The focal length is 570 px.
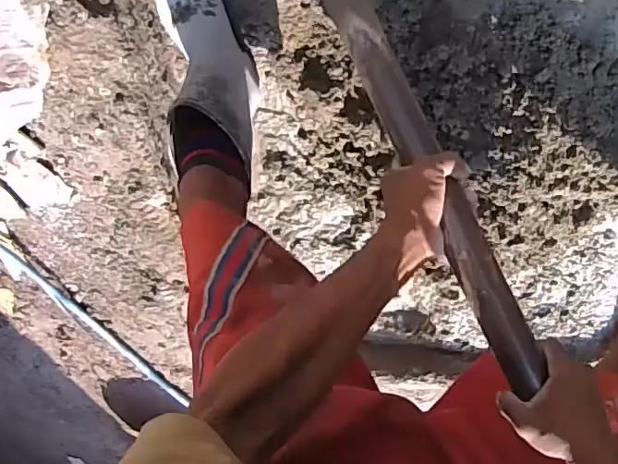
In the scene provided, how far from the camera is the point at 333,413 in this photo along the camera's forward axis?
1.774 feet

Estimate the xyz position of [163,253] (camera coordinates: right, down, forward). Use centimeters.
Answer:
(-25.9, 4.1, 99.1)

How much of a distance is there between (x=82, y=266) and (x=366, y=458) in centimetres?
76.0

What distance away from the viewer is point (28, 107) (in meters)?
0.803

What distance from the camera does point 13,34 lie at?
0.734 meters

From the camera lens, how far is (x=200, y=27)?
0.790 metres

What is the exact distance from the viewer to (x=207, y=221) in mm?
655

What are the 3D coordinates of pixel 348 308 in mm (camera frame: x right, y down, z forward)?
(28, 56, 416)

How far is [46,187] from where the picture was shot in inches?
36.28

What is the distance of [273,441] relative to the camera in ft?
1.235

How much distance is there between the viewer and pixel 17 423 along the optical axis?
1784 mm

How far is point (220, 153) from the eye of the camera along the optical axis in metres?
0.704

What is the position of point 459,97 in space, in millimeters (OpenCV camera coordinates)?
(218, -197, 801)
